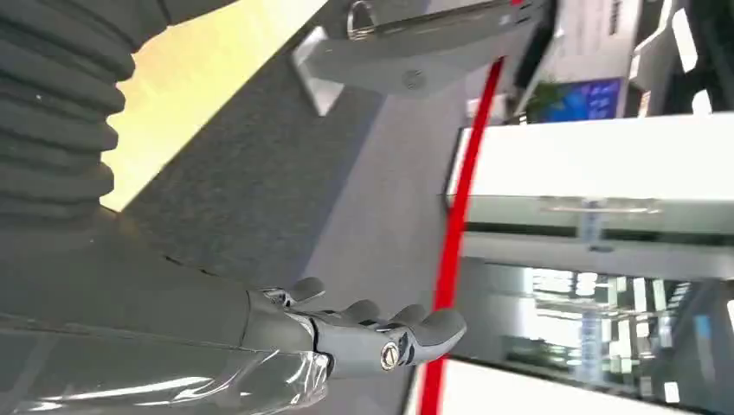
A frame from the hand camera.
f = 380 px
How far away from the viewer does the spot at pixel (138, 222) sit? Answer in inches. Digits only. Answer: 44.5
